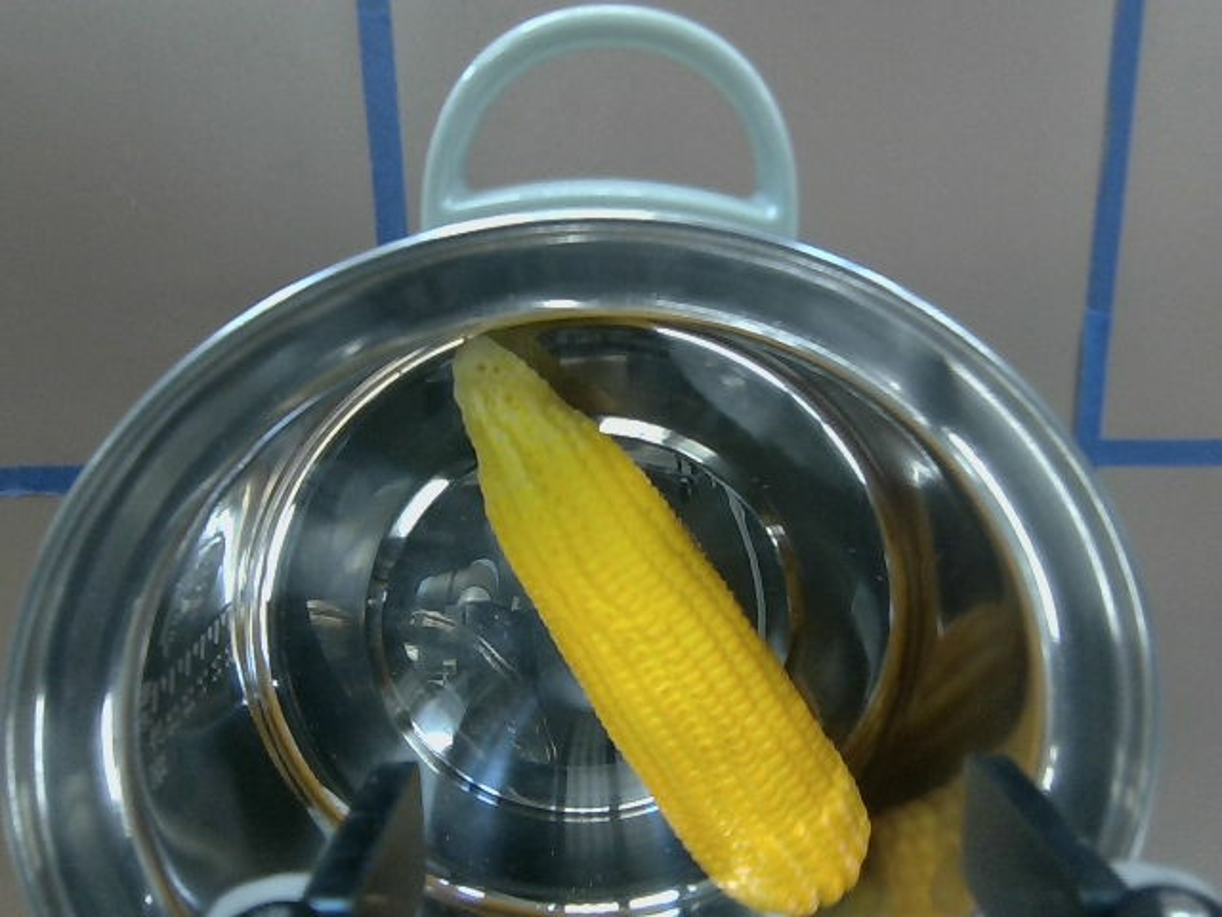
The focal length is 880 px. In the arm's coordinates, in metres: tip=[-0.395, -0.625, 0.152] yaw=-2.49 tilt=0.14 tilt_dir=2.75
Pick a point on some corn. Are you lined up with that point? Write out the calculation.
Corn: at (697, 705)
Going straight down, the gripper lands at: (648, 638)
Offset right in the image ~ 0.012 m
Offset up in the image ~ -0.018 m
Image right, in the arm's axes = (cos(yaw), sin(yaw)) = (cos(-2.49), sin(-2.49)) = (-0.795, -0.606)
Image up, in the arm's axes = (-sin(yaw), cos(yaw)) = (0.606, -0.795)
Move = offset right * image right + offset up * image up = 0.012 * (-0.795, -0.606) + (-0.018) * (0.606, -0.795) = (-0.020, 0.007) m
Goal = tip + move = (-0.395, -0.625) + (-0.020, 0.007) = (-0.415, -0.618) m
Length of the move = sqrt((-0.020)**2 + 0.007**2) = 0.021 m
Lined up (within 0.02 m)? 0.021 >= 0.02, so no
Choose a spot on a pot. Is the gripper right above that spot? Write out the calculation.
Pot: at (277, 606)
Going straight down, the gripper lands at: (648, 638)
Offset right in the image ~ -0.103 m
Offset up in the image ~ -0.005 m (measured parallel to the ground, though from here the point appears above the landing spot)
Image right, in the arm's axes = (cos(yaw), sin(yaw)) = (cos(-2.49), sin(-2.49)) = (-0.795, -0.606)
Image up, in the arm's axes = (-sin(yaw), cos(yaw)) = (0.606, -0.795)
Move = offset right * image right + offset up * image up = -0.103 * (-0.795, -0.606) + (-0.005) * (0.606, -0.795) = (0.079, 0.066) m
Goal = tip + move = (-0.395, -0.625) + (0.079, 0.066) = (-0.316, -0.559) m
Length of the move = sqrt(0.079**2 + 0.066**2) = 0.103 m
Lined up (within 0.02 m)? 0.103 >= 0.02, so no
